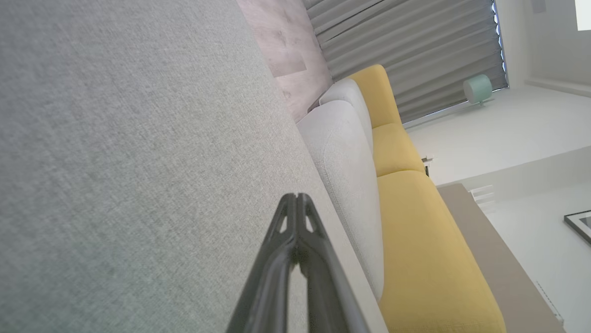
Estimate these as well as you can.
How far is pixel (33, 209) away from pixel (375, 8)? Use centimeters. 370 cm
how far is pixel (539, 319) from pixel (552, 323) in real life
Use centimeters. 4 cm
Pixel (388, 252) to pixel (517, 200), how far? Use centimeters. 133 cm
Need depth of pixel (552, 323) from the camera. Use centimeters. 78 cm
Which sits in front relative to the camera, pixel (388, 252) or pixel (305, 11)? pixel (388, 252)
What depth would a depth sensor at the camera report for pixel (375, 8)? Use centimeters. 304 cm
Which object, pixel (33, 209) or pixel (517, 200), has more distance to the camera? pixel (517, 200)
Work out how far pixel (539, 319) is from the camera's viewpoint. Use centimeters. 81 cm
